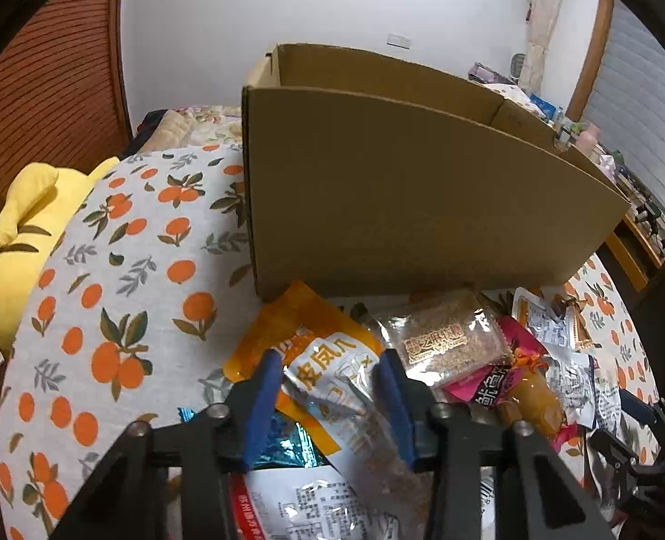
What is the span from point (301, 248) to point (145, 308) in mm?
110

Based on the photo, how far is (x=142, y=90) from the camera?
1.34 meters

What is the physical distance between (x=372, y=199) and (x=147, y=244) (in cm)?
17.4

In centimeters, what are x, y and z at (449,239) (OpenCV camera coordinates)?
(6.5, -1.8, 14.7)

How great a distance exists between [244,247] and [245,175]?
0.325 feet

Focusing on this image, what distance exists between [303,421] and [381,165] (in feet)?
0.38

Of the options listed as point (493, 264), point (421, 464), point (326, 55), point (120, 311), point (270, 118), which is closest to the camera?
point (421, 464)

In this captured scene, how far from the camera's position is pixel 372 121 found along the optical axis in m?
0.09

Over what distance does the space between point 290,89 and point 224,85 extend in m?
2.02

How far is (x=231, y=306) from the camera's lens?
0.537 feet

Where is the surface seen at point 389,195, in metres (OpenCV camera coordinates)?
(0.025, -0.033, 0.118)

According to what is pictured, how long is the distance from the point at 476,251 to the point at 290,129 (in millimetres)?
131

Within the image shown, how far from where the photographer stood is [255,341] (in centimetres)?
13.7

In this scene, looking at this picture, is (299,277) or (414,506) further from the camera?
(299,277)

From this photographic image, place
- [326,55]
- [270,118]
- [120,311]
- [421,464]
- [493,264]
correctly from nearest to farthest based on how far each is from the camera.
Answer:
[421,464]
[270,118]
[120,311]
[493,264]
[326,55]

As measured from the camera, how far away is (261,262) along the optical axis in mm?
144

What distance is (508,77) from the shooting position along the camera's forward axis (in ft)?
5.20

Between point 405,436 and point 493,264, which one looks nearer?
point 405,436

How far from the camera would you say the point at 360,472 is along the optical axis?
9.9cm

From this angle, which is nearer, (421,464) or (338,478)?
(421,464)

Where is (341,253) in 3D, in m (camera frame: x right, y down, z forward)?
(0.005, -0.009, 0.146)

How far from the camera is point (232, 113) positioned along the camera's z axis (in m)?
1.05

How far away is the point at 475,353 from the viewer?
0.14 m
